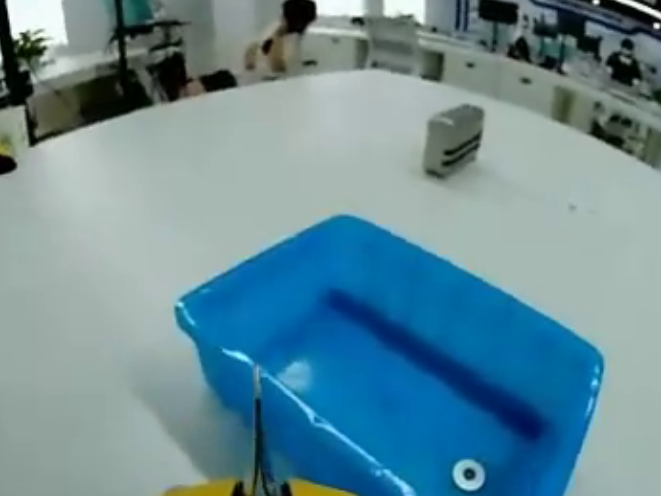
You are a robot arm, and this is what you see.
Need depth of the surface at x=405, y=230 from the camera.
0.335m
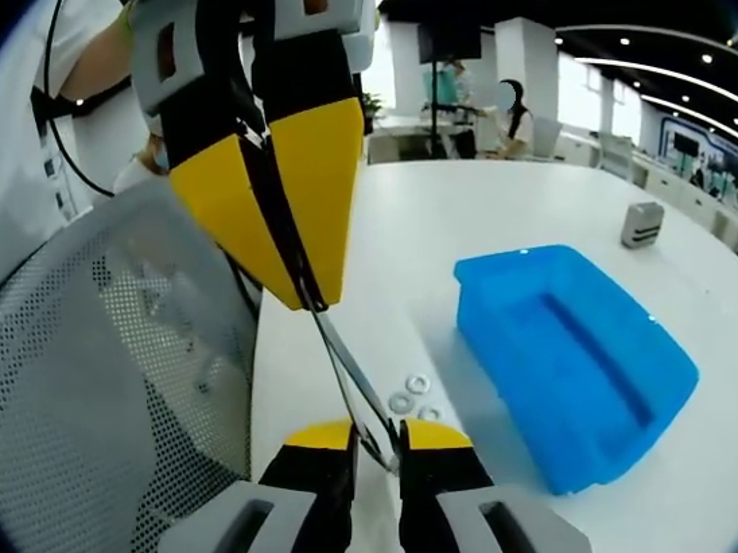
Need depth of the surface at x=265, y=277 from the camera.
0.064m
